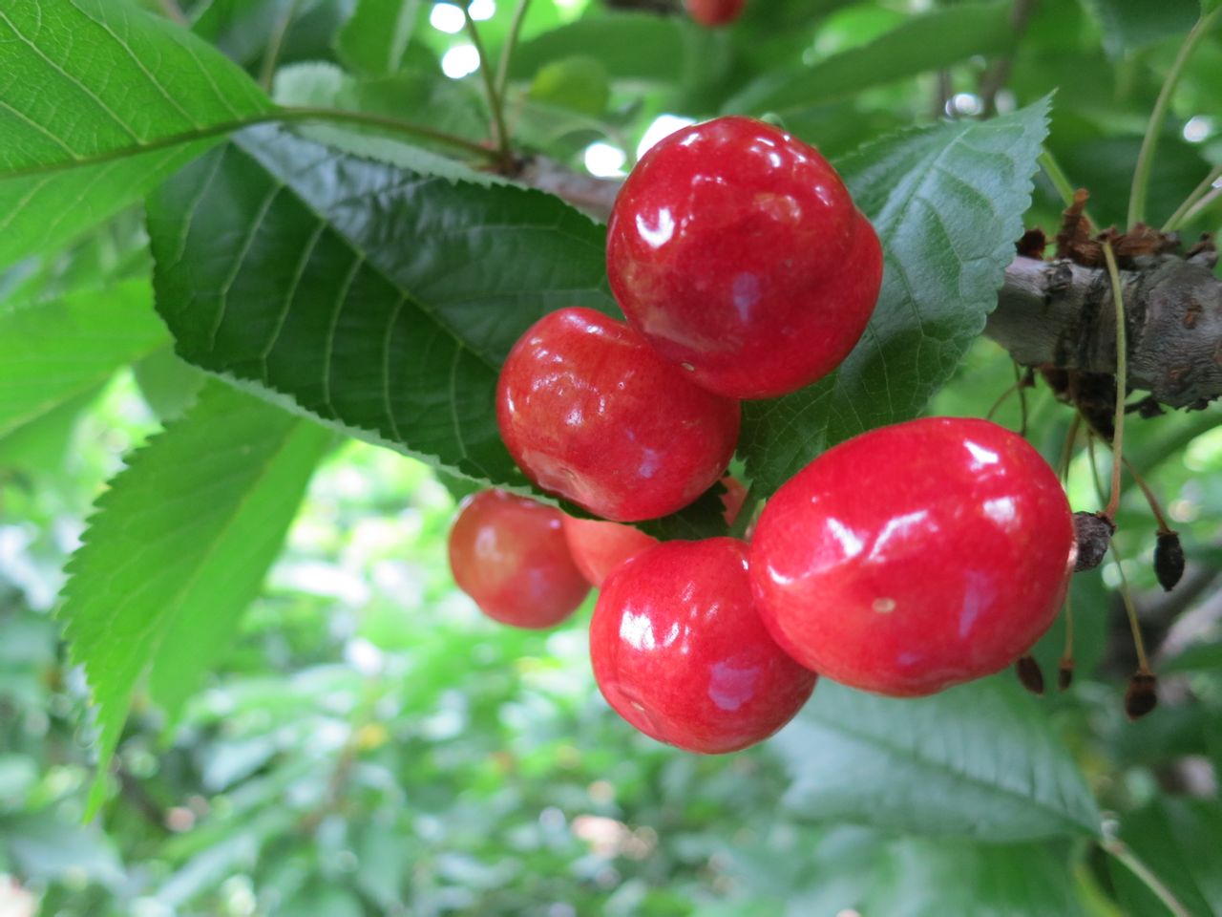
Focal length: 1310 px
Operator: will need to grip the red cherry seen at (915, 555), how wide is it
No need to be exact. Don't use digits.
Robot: Two centimetres
